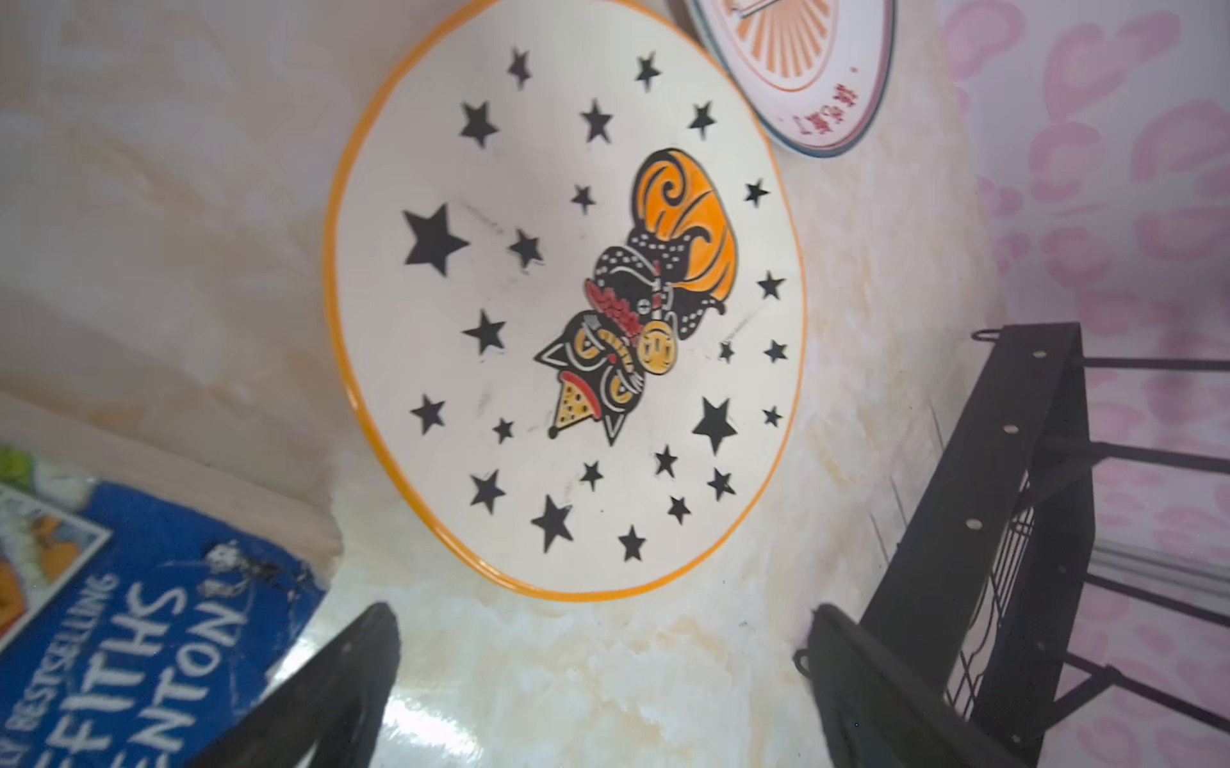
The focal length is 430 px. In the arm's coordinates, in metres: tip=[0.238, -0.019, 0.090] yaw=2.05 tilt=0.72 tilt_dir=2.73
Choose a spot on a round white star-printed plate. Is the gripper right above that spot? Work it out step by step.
Round white star-printed plate: pixel (565, 299)
Where the gripper would land: (488, 537)
Error right in the picture ~ 0.038 m
Error up in the picture ~ 0.079 m
Picture right, in the arm's axes = (cos(yaw), sin(yaw)) = (cos(2.05), sin(2.05)) = (-0.461, 0.887)
Picture up, in the arm's axes = (-sin(yaw), cos(yaw)) = (-0.887, -0.461)
Move = error right * picture right + error up * picture up = 0.038 * (-0.461, 0.887) + 0.079 * (-0.887, -0.461) = (-0.088, -0.003) m
Goal = tip + move = (0.238, -0.019) + (-0.088, -0.003) = (0.150, -0.022) m
Length of the move = sqrt((-0.088)**2 + (-0.003)**2) = 0.088 m
Lined up (within 0.02 m)? 0.088 >= 0.02, so no
